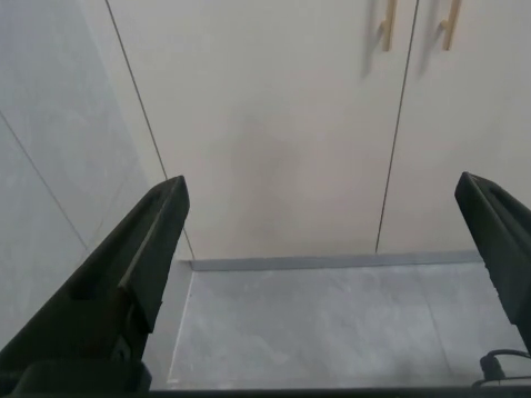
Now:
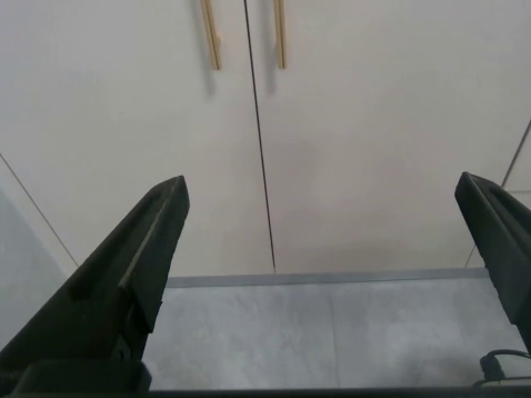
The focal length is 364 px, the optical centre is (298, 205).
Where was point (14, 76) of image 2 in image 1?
[187, 57]
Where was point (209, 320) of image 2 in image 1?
[305, 299]
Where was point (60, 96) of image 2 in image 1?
[224, 76]
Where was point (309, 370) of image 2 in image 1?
[408, 341]
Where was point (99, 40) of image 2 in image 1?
[278, 22]
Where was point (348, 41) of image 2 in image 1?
[500, 24]
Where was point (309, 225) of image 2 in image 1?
[419, 201]
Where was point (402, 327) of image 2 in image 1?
[489, 299]
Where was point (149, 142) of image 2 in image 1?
[295, 121]
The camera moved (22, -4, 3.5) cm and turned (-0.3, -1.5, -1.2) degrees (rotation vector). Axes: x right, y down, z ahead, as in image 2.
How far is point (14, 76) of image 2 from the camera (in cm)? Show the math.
Match in image 1: (187, 57)
Lens distortion: small
With the camera's turn undone = (187, 57) rotated by (0.3, 1.5, 1.2) degrees = (200, 54)
Shift in x = 200 − 14 = 186 px
Pixels from centre = 200 − 298 = -98 px
Depth = (focal length × move right − pixels from centre × move ahead) / shift = (364 × 22 − (-98) × 3.5) / 186 = (8008 − (-343)) / 186 = 8351 / 186 = 44.9 cm
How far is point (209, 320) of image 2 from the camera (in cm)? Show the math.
Match in image 1: (305, 299)
Lens distortion: small
With the camera's turn undone = (305, 299) rotated by (0.3, 1.5, 1.2) degrees = (313, 297)
Shift in x = 313 − 209 = 104 px
Pixels from centre = 313 − 298 = 15 px
Depth = (focal length × move right − pixels from centre × move ahead) / shift = (364 × 22 − 15 × 3.5) / 104 = (8008 − 52.5) / 104 = 7955.5 / 104 = 76.5 cm
